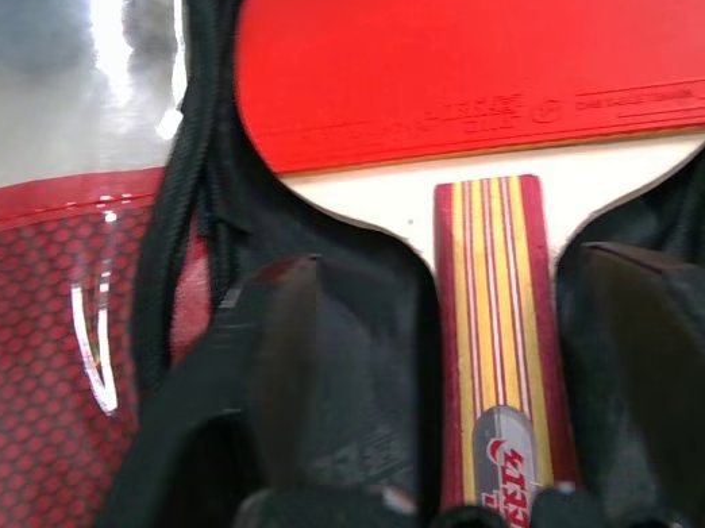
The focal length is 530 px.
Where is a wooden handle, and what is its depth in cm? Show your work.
Position in the image: (497, 313)
Edges: (445, 354), (555, 350)
Size in pixels = √((555 - 445)² + (354 - 350)²) = 110 px
Physical size ≈ 2.2 cm
Distance from the camera = focal length × physical size / size in pixels = 530 × 2.2 / 110 = 10.6 cm
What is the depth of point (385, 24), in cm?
14.8
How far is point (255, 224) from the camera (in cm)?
13.4
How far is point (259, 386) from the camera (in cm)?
6.7
